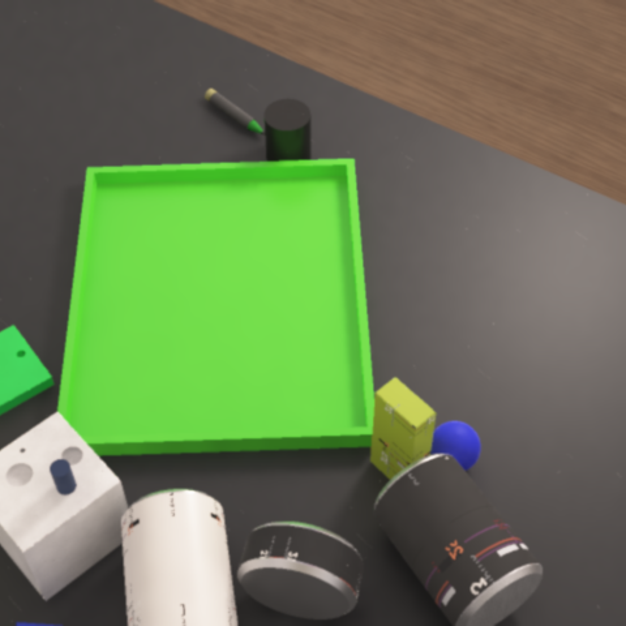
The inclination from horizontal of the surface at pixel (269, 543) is 30°.
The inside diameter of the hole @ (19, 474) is 0.8 inches.
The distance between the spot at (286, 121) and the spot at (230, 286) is 6.8 inches.
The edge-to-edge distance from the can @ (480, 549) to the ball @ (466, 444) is 0.3 inches.
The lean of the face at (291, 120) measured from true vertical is 90°.
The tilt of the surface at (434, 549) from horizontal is 44°.
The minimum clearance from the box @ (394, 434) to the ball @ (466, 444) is 0.3 inches.
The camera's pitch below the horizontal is 52°.
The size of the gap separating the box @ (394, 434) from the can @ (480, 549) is 0.4 inches.
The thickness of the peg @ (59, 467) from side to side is 0.6 inches.
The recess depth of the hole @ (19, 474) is 0.2 inches.
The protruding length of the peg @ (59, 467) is 1.0 inches.
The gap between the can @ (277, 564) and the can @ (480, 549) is 1.2 inches.
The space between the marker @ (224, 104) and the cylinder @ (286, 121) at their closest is 0.4 inches.
